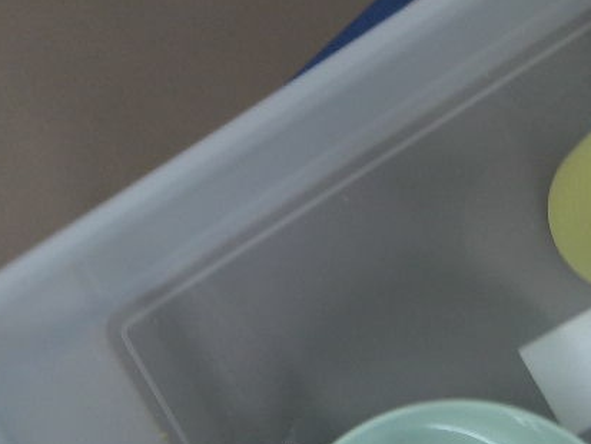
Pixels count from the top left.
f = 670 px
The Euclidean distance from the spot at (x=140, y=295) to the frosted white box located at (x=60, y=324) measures 3.1cm.
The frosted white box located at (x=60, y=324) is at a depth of 24.2cm.
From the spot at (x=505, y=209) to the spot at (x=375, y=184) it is 4.8cm.
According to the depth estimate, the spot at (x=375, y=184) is 24.9cm from the camera.
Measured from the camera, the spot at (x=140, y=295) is 24.7cm away.
